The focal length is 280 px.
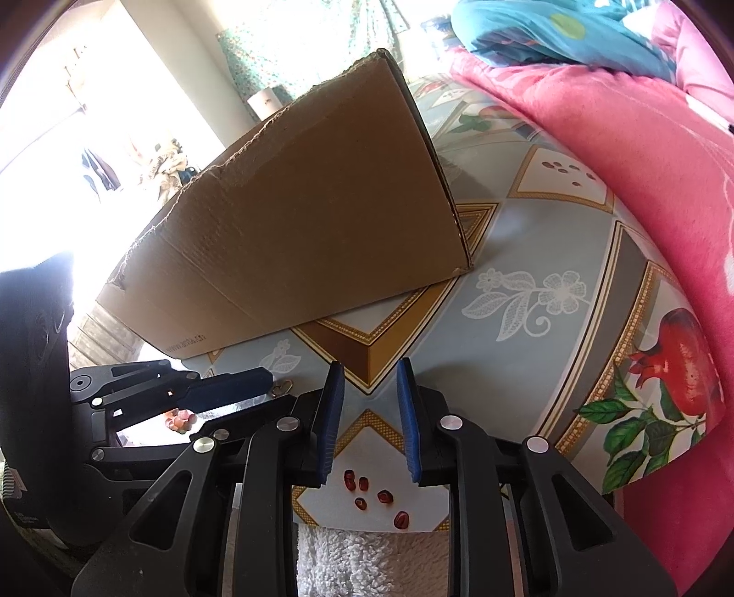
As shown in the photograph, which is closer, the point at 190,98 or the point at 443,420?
the point at 443,420

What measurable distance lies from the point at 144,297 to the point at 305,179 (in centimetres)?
16.1

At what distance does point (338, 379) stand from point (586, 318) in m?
0.102

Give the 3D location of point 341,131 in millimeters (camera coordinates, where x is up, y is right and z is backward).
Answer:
(61, -12, -86)

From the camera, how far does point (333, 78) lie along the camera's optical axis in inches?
2.82

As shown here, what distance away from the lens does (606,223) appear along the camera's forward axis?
10.2 centimetres

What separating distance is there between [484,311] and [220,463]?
0.398 ft

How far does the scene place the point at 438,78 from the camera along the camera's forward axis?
455 millimetres

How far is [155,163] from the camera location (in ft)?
4.803

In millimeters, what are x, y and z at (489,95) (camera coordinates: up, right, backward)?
(273, 151, -274)

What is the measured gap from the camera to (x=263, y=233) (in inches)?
4.74

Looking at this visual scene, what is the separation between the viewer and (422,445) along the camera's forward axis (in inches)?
2.86

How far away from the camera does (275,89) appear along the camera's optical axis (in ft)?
5.205

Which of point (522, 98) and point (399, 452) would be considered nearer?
point (399, 452)

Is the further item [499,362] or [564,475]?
[499,362]

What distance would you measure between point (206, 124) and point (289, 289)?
6.405ft

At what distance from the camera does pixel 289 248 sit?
12.9 centimetres

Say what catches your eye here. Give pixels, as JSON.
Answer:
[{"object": "white towel", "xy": [367, 560]}, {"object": "pendant", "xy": [283, 387]}]
